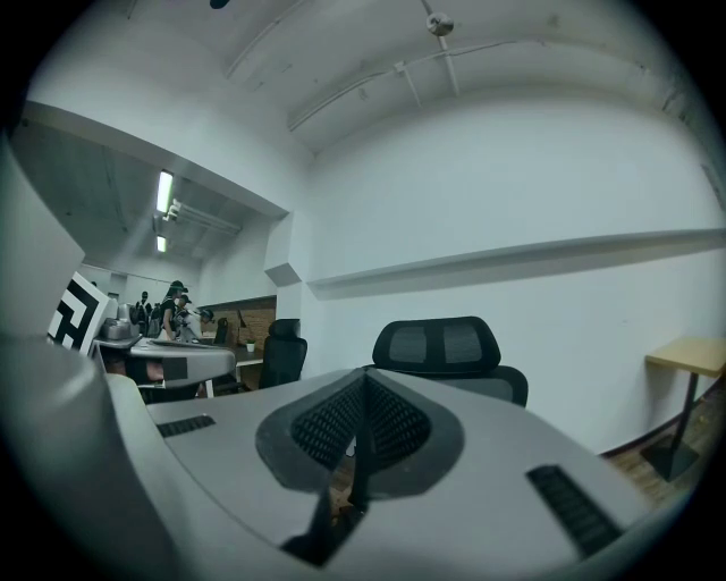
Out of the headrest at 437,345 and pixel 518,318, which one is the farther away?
Pixel 518,318.

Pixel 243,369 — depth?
210.5 cm.

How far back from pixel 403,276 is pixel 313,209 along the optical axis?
36.9 cm.

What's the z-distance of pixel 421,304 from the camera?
102.2 cm.

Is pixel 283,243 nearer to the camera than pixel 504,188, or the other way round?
Pixel 504,188.

